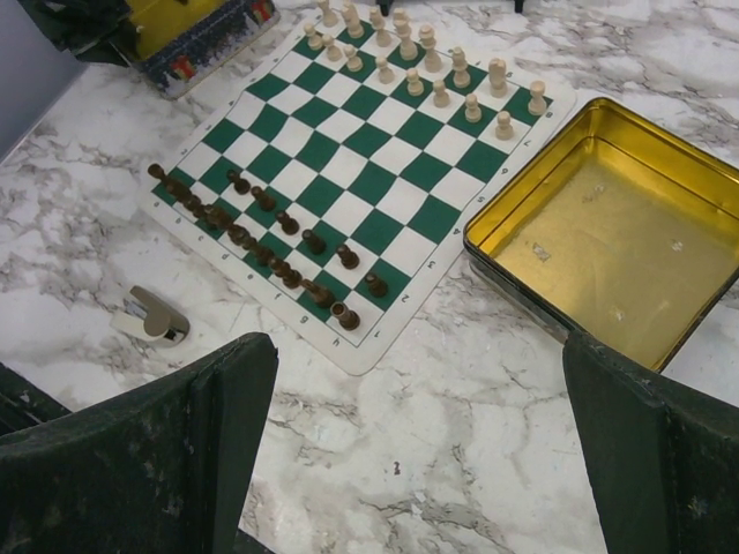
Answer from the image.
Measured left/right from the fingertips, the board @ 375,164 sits 0.05 m left.
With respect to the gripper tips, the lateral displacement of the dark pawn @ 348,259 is 0.07 m left.
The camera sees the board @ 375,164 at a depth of 0.48 m.
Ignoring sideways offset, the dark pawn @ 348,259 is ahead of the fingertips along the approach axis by 0.21 m.
